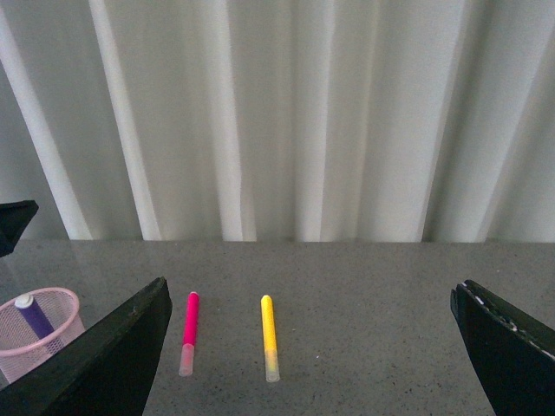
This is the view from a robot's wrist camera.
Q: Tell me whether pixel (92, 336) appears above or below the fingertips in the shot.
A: below
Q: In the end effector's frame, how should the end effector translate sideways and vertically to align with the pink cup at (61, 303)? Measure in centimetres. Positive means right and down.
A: -26.1, 22.2
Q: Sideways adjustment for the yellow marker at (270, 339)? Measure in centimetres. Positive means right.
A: -1.7
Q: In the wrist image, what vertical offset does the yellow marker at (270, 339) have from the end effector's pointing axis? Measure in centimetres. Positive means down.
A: 28.6
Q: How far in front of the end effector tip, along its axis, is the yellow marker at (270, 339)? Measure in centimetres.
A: 22.0
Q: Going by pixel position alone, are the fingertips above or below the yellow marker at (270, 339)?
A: above
